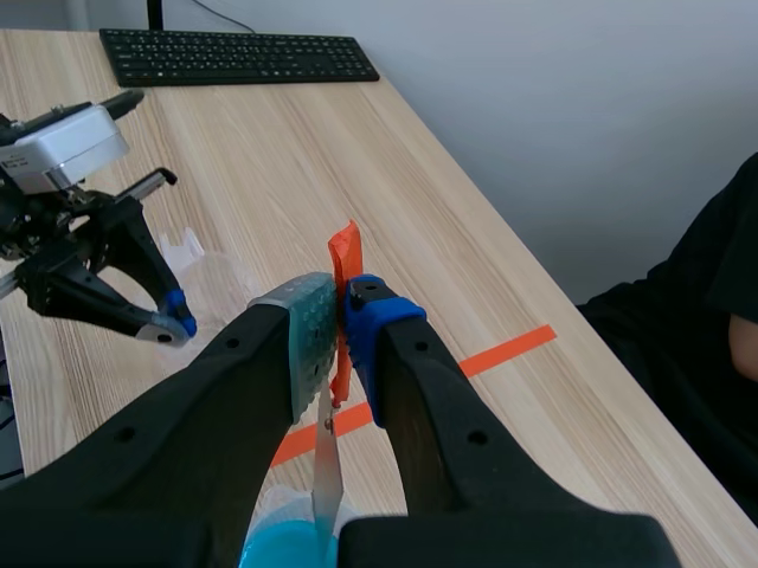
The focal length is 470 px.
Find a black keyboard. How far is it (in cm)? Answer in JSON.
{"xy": [238, 53], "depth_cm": 70.4}
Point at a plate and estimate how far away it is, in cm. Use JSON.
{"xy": [282, 544], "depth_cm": 33.1}
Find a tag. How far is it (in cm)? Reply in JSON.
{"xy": [346, 255], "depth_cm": 12.3}
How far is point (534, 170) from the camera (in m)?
0.97
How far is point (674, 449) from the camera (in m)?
0.53
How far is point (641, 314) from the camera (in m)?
0.81
